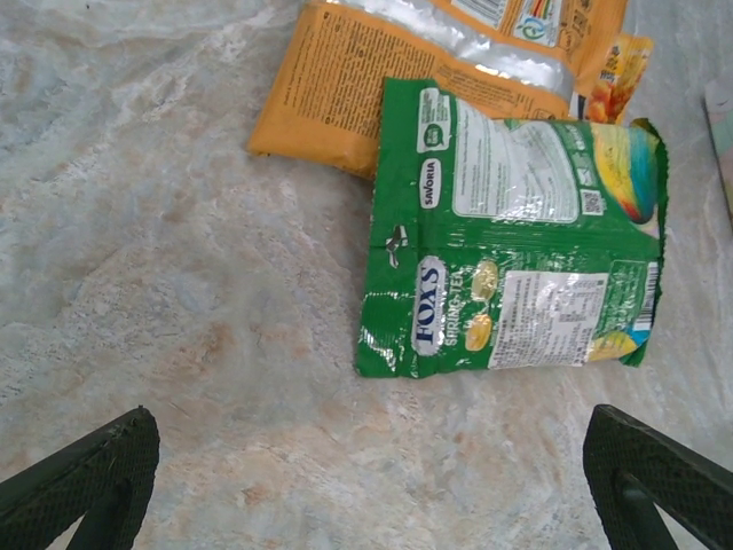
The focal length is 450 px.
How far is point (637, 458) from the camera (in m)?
0.076
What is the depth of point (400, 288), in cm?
20.0
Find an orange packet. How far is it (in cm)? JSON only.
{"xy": [344, 92], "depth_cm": 20.6}
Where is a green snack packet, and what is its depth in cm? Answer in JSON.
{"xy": [515, 236], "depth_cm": 19.6}
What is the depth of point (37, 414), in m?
0.159
